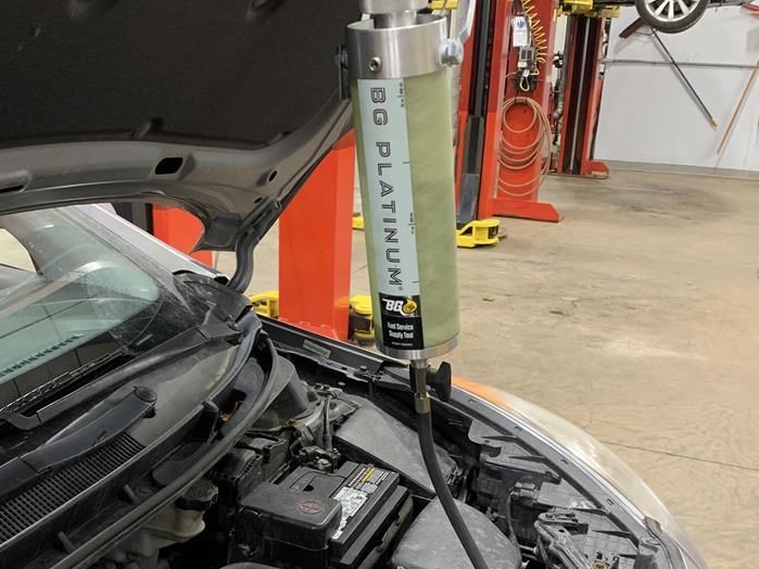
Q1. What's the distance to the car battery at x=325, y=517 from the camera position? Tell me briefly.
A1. From the lens, the car battery at x=325, y=517 is about 1.20 m away.

